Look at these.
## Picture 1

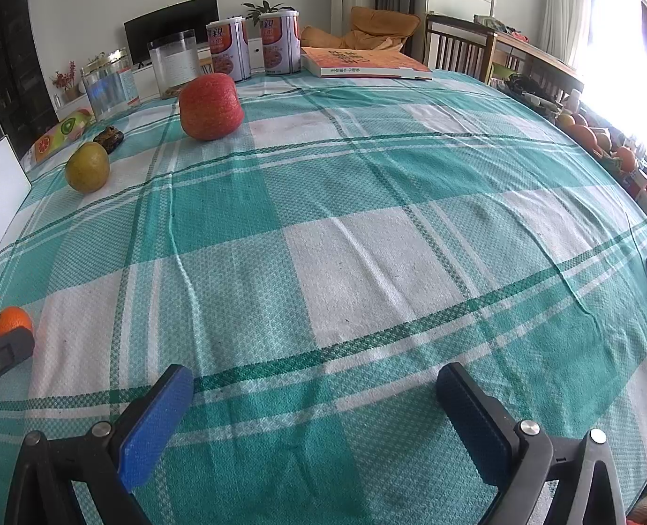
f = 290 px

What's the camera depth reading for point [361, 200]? 18.1 cm or so.
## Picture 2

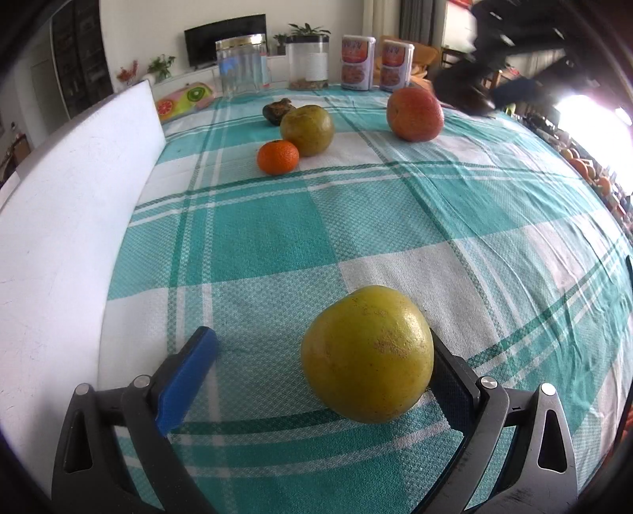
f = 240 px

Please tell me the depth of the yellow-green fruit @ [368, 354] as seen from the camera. I'd say 6.8 cm.
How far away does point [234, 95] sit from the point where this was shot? Around 36.3 cm.
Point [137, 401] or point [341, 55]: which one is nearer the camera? Pretty sure it's point [137, 401].
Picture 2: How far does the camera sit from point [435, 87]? Point [435, 87] sits about 11.2 cm away.
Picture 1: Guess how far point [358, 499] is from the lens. The camera is 7.7 cm from point [358, 499].
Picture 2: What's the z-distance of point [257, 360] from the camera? 10.7 cm from the camera.
